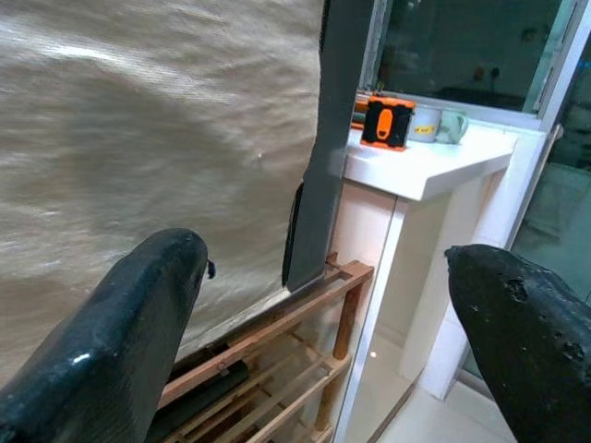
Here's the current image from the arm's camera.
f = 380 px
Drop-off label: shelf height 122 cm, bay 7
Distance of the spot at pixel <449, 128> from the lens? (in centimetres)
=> It's about 86.7cm away.
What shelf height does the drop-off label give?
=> 122 cm
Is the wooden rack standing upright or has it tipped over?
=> The wooden rack is standing upright.
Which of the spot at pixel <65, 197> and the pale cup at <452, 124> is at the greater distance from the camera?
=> The pale cup at <452, 124>, by depth.
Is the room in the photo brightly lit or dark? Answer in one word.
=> Bright
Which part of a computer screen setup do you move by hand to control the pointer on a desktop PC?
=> The mouse
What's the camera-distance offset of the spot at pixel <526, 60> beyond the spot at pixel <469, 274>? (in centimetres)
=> By about 79.2cm.
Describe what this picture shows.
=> Two dark gripper fingers frame a view of a shiny beige sheet with a dark edge, a wooden slatted rack, and a white counter holding cups and an orange-and-black object by a window.
